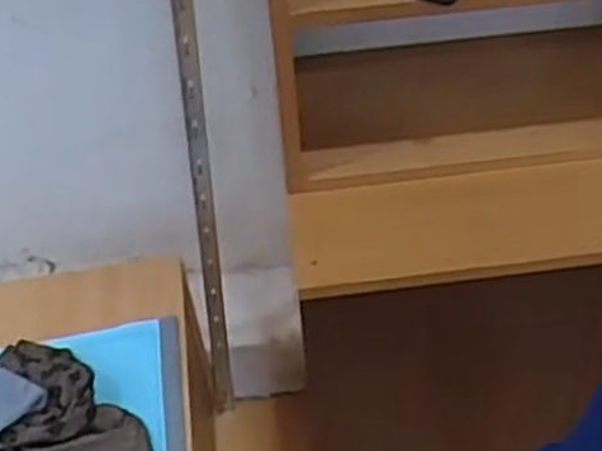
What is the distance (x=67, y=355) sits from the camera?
3.646ft

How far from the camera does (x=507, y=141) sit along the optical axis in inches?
41.66

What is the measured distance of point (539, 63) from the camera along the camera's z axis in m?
1.223

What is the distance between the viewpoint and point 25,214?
1.365 m

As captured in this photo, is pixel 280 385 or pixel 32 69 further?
pixel 280 385

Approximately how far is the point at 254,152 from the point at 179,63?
0.319 m

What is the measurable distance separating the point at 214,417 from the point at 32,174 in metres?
0.502

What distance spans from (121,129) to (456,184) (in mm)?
484

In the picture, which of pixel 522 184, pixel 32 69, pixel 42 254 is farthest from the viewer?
pixel 42 254

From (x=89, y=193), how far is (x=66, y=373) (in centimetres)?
34.8

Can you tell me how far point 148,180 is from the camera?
1.318 meters

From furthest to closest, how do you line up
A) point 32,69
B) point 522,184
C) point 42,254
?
point 42,254
point 32,69
point 522,184

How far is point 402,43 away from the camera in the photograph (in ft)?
3.969

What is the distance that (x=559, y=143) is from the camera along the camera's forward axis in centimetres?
105.6

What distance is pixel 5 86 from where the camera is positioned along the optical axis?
1167 mm

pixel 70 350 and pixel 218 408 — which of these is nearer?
pixel 70 350

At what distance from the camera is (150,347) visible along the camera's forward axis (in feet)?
3.767

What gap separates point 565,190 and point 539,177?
3.5cm

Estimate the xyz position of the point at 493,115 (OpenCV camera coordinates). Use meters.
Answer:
(0.281, -0.160, 1.260)

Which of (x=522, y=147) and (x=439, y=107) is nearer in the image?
(x=522, y=147)

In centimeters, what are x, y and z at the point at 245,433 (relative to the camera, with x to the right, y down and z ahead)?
(-9.1, 34.2, 148.7)

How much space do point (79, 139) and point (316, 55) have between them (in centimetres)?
35.7

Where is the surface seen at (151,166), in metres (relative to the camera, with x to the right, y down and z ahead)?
(-0.219, -0.087, 1.288)
